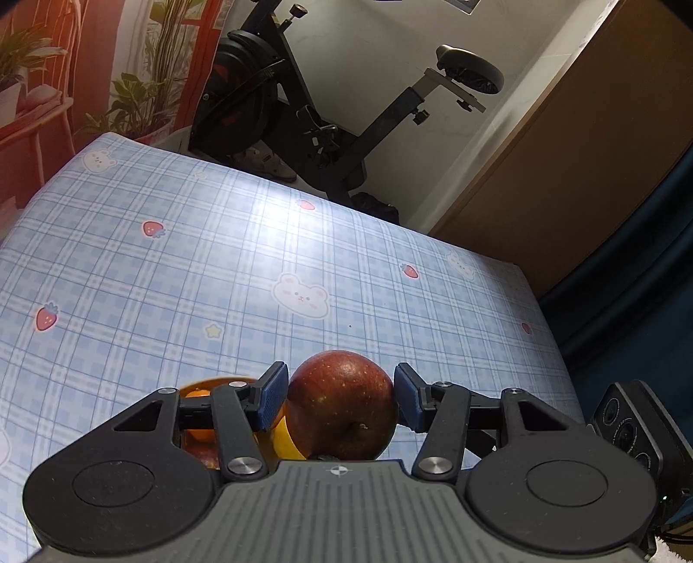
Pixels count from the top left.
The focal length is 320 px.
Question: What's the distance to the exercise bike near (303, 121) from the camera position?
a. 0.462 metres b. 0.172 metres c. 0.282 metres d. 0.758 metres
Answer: d

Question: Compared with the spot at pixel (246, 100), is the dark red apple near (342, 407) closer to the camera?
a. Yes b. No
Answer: a

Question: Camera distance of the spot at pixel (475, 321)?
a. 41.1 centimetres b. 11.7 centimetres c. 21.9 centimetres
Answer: a

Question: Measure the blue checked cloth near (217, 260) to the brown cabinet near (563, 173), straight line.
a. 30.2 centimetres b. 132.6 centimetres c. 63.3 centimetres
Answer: c

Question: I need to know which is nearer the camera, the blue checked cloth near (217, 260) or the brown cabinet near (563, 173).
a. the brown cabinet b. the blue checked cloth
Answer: b

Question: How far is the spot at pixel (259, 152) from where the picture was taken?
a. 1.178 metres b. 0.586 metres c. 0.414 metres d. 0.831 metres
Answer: a

